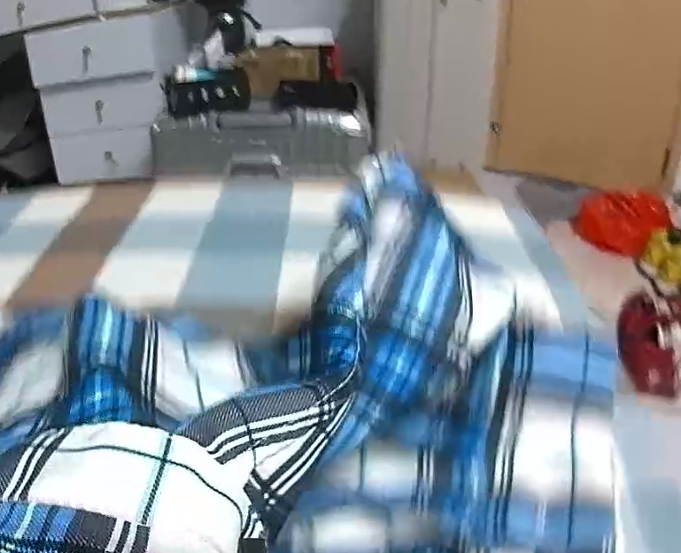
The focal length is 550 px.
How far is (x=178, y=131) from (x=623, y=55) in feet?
4.43

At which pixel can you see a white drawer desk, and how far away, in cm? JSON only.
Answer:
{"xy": [79, 53], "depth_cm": 110.8}

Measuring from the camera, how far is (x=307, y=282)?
33.5 cm

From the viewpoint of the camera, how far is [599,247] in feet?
4.30

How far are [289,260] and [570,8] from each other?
1528mm

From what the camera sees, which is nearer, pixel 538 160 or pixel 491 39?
pixel 491 39

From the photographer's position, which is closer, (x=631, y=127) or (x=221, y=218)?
(x=221, y=218)

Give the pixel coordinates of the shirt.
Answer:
(432, 364)

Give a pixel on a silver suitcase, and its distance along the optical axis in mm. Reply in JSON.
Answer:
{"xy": [255, 139], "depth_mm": 1028}

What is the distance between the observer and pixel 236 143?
1.03 m

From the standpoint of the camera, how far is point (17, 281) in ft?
1.09

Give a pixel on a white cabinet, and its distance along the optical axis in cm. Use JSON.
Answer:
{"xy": [432, 53], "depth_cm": 112.2}

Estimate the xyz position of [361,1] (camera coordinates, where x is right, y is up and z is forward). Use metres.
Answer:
(0.095, 0.787, 1.418)

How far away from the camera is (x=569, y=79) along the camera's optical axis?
152.1cm

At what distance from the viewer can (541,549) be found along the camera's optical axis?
0.18 meters

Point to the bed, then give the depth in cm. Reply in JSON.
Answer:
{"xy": [69, 240], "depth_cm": 38.4}

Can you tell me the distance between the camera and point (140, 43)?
1.12m

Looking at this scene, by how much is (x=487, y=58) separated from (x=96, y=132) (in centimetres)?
91.3

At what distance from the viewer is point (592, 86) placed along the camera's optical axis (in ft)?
5.00

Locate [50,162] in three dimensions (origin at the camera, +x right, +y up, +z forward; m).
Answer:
(-0.753, 0.346, 1.313)

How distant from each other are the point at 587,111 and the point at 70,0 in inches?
57.31

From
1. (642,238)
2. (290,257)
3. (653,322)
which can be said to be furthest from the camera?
(642,238)
